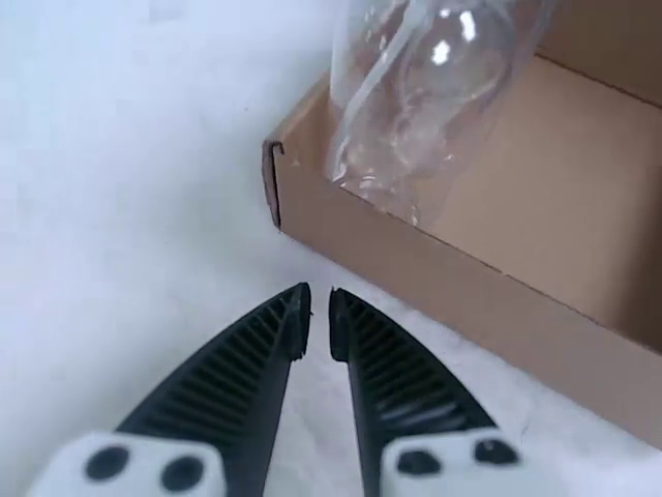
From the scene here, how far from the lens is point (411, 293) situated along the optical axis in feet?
0.549

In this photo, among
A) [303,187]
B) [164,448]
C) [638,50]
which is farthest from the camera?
[638,50]

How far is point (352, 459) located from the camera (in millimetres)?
151

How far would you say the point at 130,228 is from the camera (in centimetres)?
18.8

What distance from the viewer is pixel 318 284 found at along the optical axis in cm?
18.1

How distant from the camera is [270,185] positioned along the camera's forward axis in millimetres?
161

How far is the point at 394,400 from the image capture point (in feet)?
0.304

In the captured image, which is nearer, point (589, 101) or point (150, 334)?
point (150, 334)

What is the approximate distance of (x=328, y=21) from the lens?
263mm

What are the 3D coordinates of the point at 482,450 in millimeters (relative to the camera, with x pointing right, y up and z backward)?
(24, -34, -78)

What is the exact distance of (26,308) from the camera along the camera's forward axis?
170mm

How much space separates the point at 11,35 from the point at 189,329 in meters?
0.196

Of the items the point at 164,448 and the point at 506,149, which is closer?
the point at 164,448

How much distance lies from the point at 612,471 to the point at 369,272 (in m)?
0.104

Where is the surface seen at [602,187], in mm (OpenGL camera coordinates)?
(120, 28, -212)

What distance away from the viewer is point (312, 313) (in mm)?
176

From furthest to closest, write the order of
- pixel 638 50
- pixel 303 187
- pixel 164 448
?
pixel 638 50 → pixel 303 187 → pixel 164 448

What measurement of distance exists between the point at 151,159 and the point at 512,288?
6.28 inches

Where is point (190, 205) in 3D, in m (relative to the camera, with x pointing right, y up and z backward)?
(-0.062, 0.018, -0.196)

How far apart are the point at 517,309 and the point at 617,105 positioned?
0.160m

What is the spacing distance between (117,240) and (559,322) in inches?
6.32
